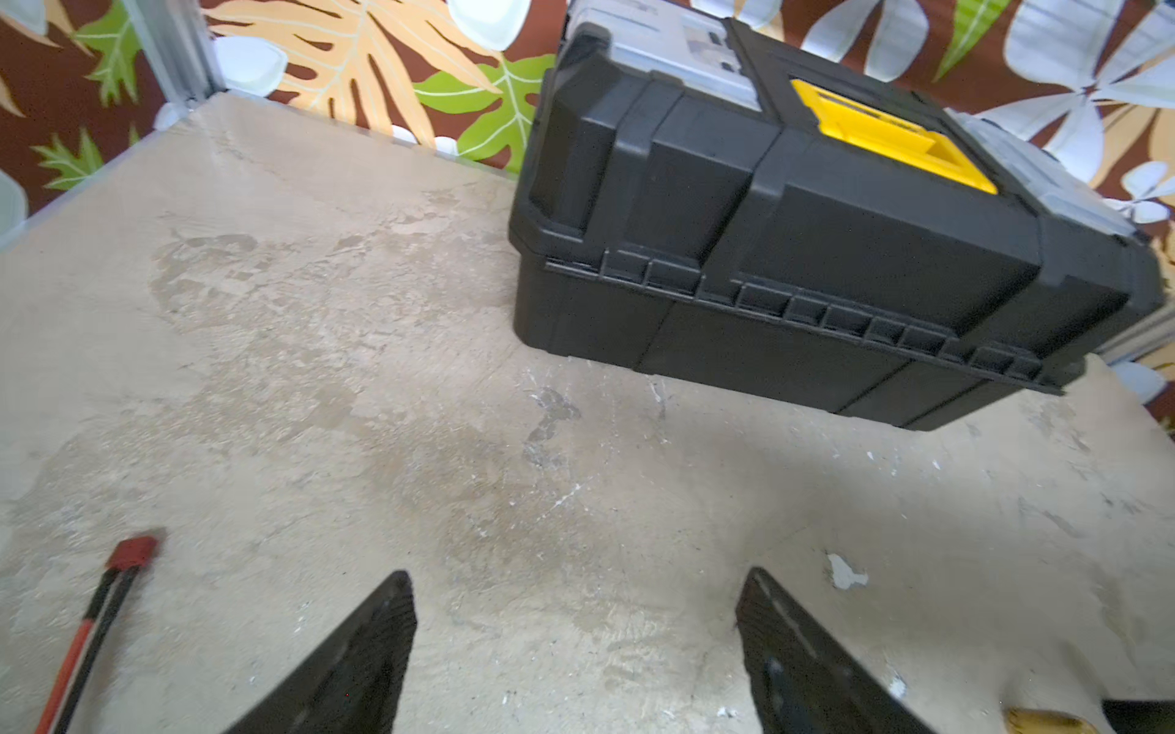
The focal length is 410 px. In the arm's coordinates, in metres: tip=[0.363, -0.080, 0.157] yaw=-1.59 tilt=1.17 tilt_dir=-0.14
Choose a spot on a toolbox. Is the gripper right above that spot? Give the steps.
Toolbox: at (781, 233)
Going straight down, the gripper lands at: (503, 660)
Offset right in the image ≈ 0.111 m
Offset up in the image ≈ 0.168 m
Image right, in the arm's axes = (cos(yaw), sin(yaw)) = (cos(-1.59), sin(-1.59)) = (-0.019, -1.000)
Image up, in the arm's axes = (-sin(yaw), cos(yaw)) = (1.000, -0.019)
Move = offset right × image right + offset up × image up = 0.111 × (-0.019, -1.000) + 0.168 × (1.000, -0.019) = (0.166, -0.114) m
Target = tip + move = (0.363, -0.080) + (0.166, -0.114) = (0.529, -0.194) m
Distance to move = √(0.166² + (-0.114)²) = 0.201 m
Lined up (within 0.02 m)? 0.201 ≥ 0.02, so no
